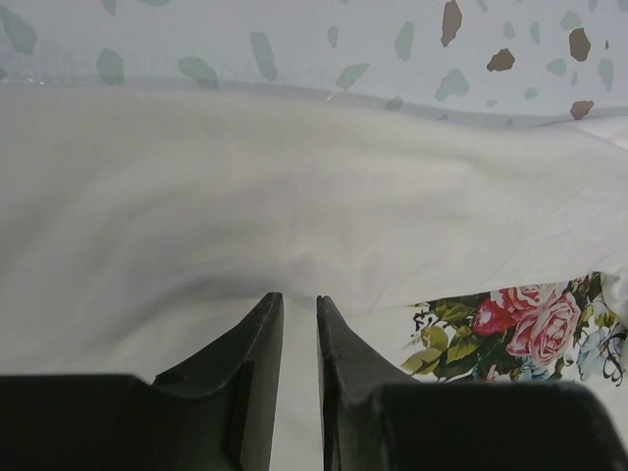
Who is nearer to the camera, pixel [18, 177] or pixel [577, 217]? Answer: pixel [18, 177]
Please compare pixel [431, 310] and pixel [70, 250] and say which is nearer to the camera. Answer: pixel [70, 250]
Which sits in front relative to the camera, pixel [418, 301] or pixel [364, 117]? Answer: pixel [364, 117]
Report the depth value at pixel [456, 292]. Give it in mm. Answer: 237
